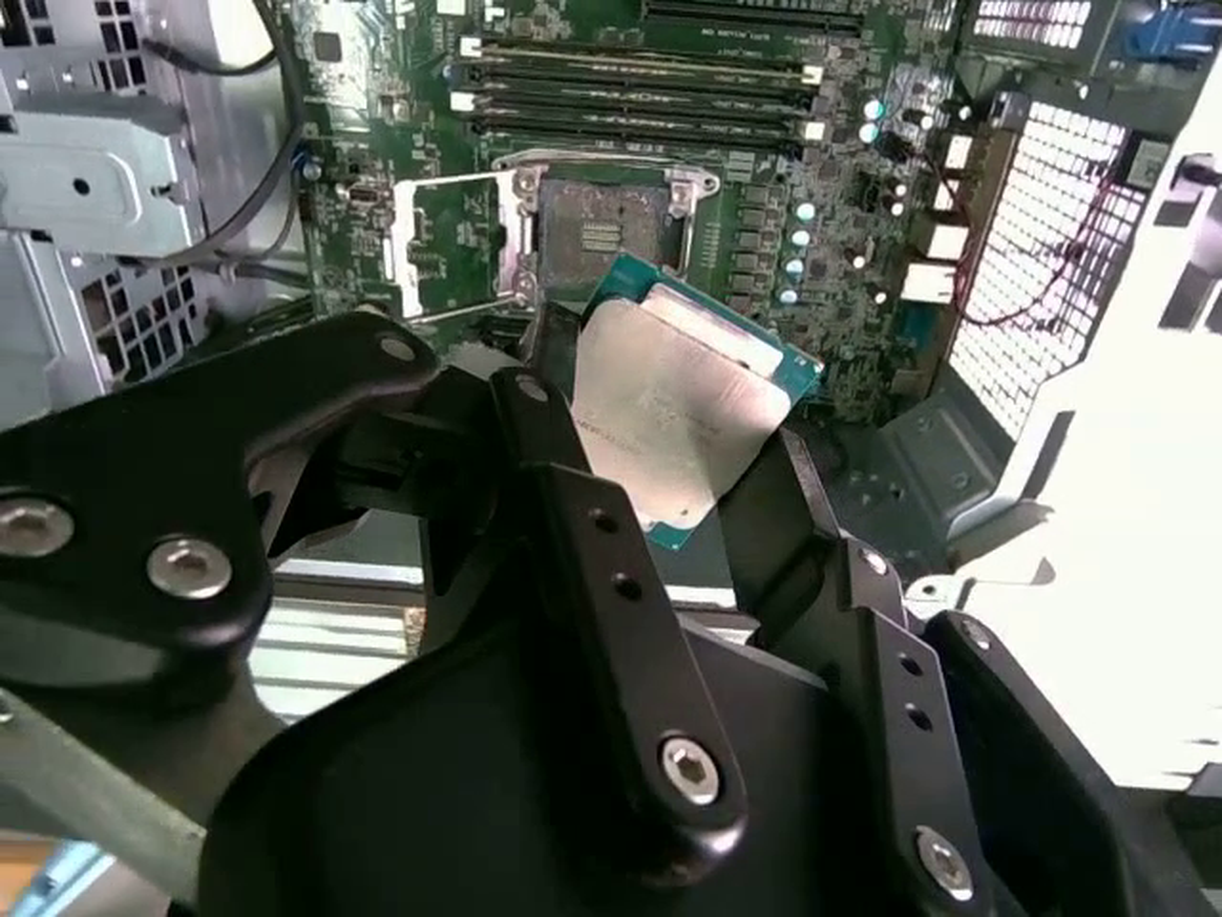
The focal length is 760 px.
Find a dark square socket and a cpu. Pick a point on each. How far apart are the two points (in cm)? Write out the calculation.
Dark square socket: at (604, 214), depth ≈ 35.1 cm
Cpu: at (674, 405), depth ≈ 14.9 cm
Difference in the image plane ≈ 10.2 cm
Depth difference = 35.1 − 14.9 = 20.2 cm
Straight-line distance = √(difference in the image plane² + depth difference²) = √(10.2² + 20.2²) = 22.6 cm
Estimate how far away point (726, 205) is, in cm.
35.0
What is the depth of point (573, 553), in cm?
8.2
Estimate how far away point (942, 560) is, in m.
0.276
